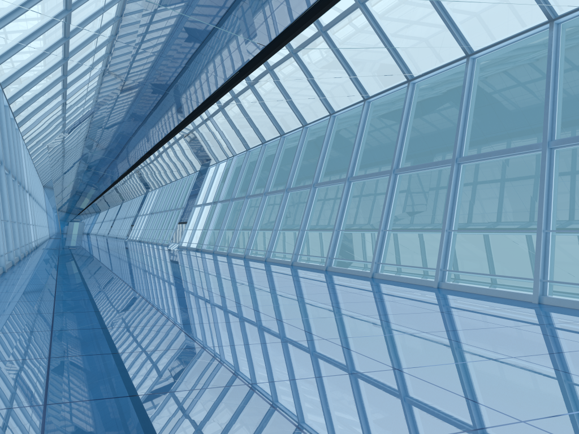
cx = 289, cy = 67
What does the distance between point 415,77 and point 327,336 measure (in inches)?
326

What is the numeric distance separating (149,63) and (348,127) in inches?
1374

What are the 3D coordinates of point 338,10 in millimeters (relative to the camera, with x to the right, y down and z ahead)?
(640, -753, 6267)

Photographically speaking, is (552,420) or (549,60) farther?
(549,60)

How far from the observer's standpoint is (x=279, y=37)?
24.3 ft

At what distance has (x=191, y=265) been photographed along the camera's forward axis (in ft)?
40.3

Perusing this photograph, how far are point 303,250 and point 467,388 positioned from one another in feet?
109

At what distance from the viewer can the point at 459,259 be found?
44028 mm

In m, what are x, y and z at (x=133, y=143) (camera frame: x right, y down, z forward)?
(-5.49, 2.67, 16.80)

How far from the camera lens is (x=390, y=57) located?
30.3 feet

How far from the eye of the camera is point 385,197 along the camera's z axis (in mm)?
10637

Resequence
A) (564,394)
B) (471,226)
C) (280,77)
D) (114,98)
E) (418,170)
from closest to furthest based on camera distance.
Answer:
(564,394)
(280,77)
(418,170)
(114,98)
(471,226)

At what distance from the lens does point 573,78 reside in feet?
179

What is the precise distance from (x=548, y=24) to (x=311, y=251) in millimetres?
29507

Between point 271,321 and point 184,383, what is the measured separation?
214 cm

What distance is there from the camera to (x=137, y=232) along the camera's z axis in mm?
39060

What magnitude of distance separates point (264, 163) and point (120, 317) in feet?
113

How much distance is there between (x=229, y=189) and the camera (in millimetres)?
39473

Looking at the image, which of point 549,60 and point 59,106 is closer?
point 549,60

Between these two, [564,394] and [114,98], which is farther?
[114,98]

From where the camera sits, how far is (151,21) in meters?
7.49

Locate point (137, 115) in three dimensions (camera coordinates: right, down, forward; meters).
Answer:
(-4.15, 1.30, 13.05)

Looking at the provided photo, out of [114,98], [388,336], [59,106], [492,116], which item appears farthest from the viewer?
[492,116]
